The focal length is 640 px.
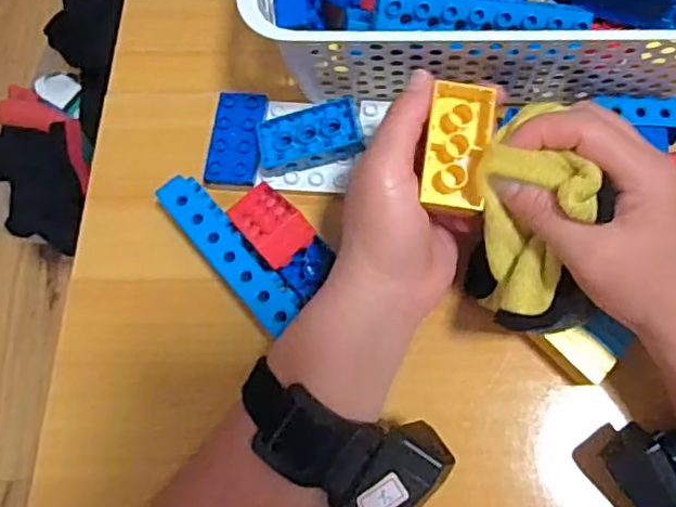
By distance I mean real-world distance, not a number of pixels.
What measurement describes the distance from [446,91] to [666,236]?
0.131 m

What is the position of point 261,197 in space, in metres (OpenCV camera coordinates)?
(-0.046, -0.037, 0.415)

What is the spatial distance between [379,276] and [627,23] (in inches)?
9.36

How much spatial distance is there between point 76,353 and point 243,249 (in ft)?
0.387

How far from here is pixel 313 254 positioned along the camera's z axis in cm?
40.2

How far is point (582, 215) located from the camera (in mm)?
282

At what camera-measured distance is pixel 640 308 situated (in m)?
0.301

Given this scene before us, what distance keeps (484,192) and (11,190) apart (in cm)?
58.0

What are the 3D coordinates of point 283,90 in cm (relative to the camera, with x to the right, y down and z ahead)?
(-3.7, -11.6, 45.2)

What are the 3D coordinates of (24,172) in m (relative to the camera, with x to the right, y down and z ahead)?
(-0.321, -0.090, 0.715)

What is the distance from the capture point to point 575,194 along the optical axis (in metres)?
0.282

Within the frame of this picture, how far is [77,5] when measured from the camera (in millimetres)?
693

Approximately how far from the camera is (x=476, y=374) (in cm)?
39.5

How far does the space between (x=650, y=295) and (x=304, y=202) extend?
219 mm

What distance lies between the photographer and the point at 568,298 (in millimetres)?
333

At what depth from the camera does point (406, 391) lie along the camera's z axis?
39.4 cm

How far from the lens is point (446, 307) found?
1.328ft
